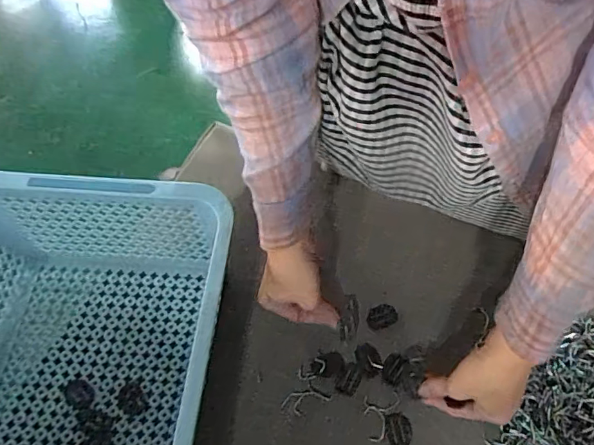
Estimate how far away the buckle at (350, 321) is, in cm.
55.0
